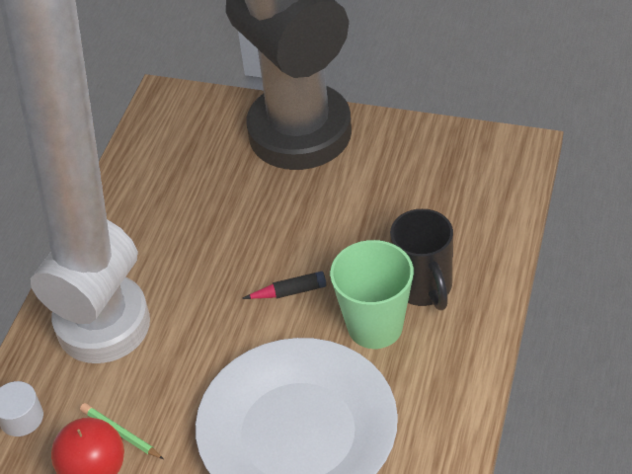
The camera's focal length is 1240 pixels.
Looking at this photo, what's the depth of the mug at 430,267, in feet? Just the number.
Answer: 4.3
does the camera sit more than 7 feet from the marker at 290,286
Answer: no
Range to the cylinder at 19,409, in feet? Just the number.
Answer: 4.2
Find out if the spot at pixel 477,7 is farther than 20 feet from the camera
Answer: no
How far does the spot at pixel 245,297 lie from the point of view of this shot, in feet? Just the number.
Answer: 4.5
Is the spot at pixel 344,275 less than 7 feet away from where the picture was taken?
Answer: yes
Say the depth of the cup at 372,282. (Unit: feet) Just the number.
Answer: 4.4
